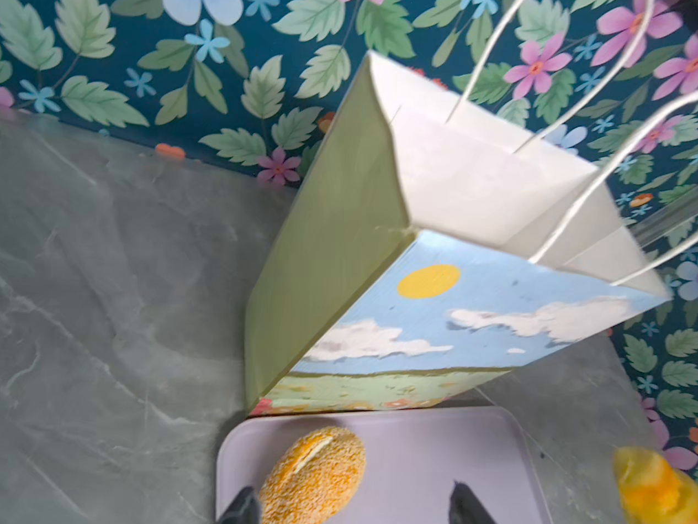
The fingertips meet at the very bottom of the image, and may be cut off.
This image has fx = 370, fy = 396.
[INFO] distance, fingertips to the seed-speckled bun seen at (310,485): 217 mm
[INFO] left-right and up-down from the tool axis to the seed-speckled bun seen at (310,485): left 34 mm, down 166 mm
